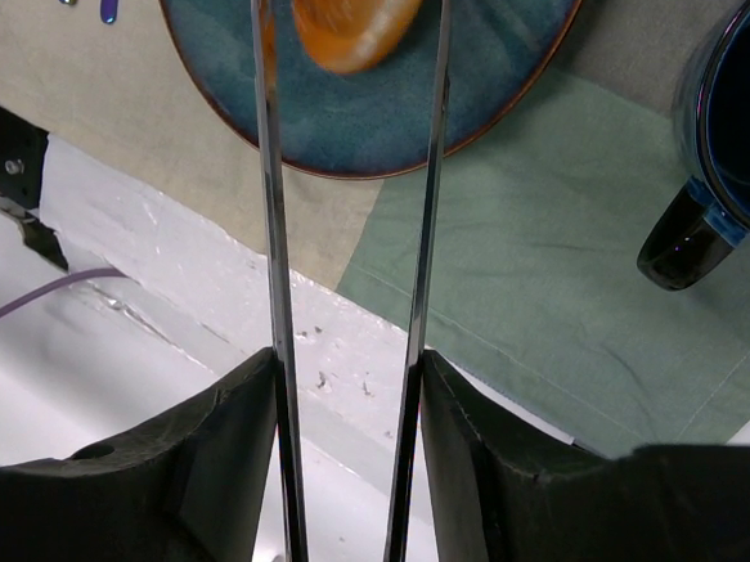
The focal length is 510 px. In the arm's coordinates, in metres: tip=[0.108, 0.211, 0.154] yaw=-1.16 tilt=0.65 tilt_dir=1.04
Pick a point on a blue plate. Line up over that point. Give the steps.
Blue plate: at (459, 93)
Where the gripper would land: (467, 244)
Error right in the picture ≈ -0.003 m
Error up in the picture ≈ 0.075 m
Picture right, in the arm's axes = (cos(yaw), sin(yaw)) = (cos(-1.16), sin(-1.16)) = (0.399, -0.917)
Picture up, in the arm's axes = (-sin(yaw), cos(yaw)) = (0.917, 0.399)
Move = error right × picture right + error up × picture up = -0.003 × (0.399, -0.917) + 0.075 × (0.917, 0.399) = (0.068, 0.033) m
Target = tip + move = (0.108, 0.211) + (0.068, 0.033) = (0.176, 0.244) m
Distance to move = √(0.068² + 0.033²) = 0.076 m
Already lined up (within 0.02 m)? 0.076 ≥ 0.02, so no
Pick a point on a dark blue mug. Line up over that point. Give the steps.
Dark blue mug: at (730, 131)
Where the gripper would land: (467, 244)
Error right in the picture ≈ 0.107 m
Error up in the picture ≈ 0.059 m
Picture right, in the arm's axes = (cos(yaw), sin(yaw)) = (cos(-1.16), sin(-1.16)) = (0.399, -0.917)
Picture up, in the arm's axes = (-sin(yaw), cos(yaw)) = (0.917, 0.399)
Move = error right × picture right + error up × picture up = 0.107 × (0.399, -0.917) + 0.059 × (0.917, 0.399) = (0.097, -0.075) m
Target = tip + move = (0.108, 0.211) + (0.097, -0.075) = (0.205, 0.136) m
Distance to move = √(0.097² + (-0.075)²) = 0.123 m
Already lined up (within 0.02 m)? 0.123 ≥ 0.02, so no
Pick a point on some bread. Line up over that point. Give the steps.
Bread: at (351, 23)
Where the gripper would land: (467, 244)
Error right in the picture ≈ -0.048 m
Error up in the picture ≈ 0.103 m
Picture right, in the arm's axes = (cos(yaw), sin(yaw)) = (cos(-1.16), sin(-1.16)) = (0.399, -0.917)
Picture up, in the arm's axes = (-sin(yaw), cos(yaw)) = (0.917, 0.399)
Move = error right × picture right + error up × picture up = -0.048 × (0.399, -0.917) + 0.103 × (0.917, 0.399) = (0.075, 0.085) m
Target = tip + move = (0.108, 0.211) + (0.075, 0.085) = (0.183, 0.296) m
Distance to move = √(0.075² + 0.085²) = 0.113 m
Already lined up (within 0.02 m)? 0.113 ≥ 0.02, so no
